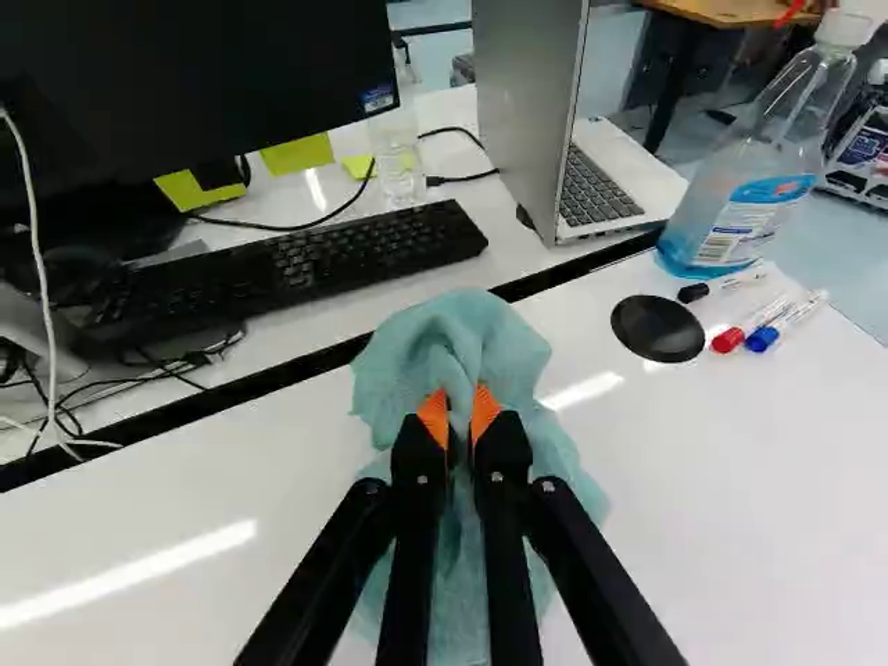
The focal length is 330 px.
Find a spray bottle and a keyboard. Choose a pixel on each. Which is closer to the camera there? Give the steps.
Spray bottle: pixel (763, 167), depth ≈ 28.4 cm
Keyboard: pixel (153, 304), depth ≈ 34.7 cm
Compare the depths: 28.4 < 34.7
Closer: spray bottle
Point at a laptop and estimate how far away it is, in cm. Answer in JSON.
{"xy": [580, 179], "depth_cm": 47.1}
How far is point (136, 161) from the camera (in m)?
0.275
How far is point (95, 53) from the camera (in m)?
0.217
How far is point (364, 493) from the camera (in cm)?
12.1
